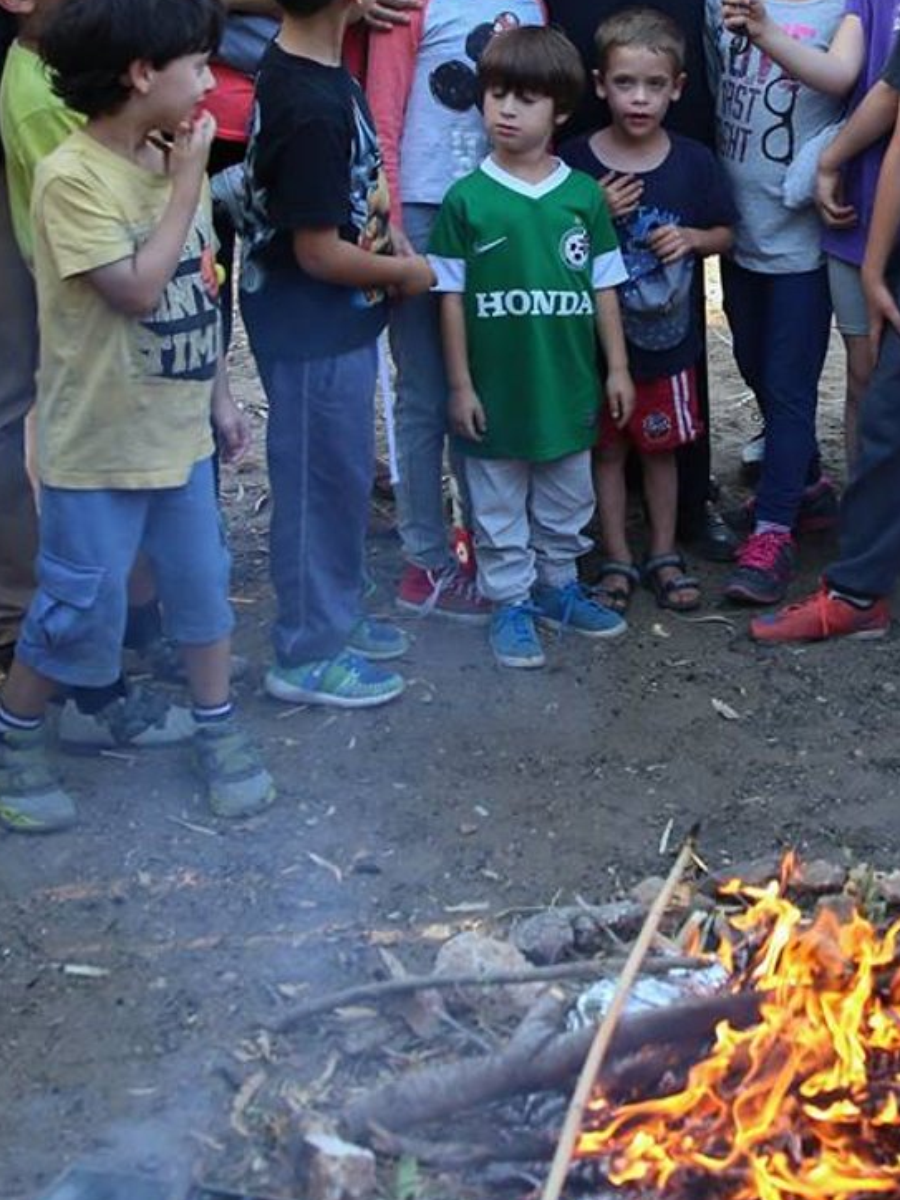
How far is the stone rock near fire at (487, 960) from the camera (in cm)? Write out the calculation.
Opposite edges: (432, 967), (532, 967)
Real span ≈ 17.0 cm
Span in the image = 532 - 432 = 100 px
Focal length ≈ 1980 px
Distance = focal length · real span / span in the image = 1980 · 17.0 / 100 = 336.6 cm
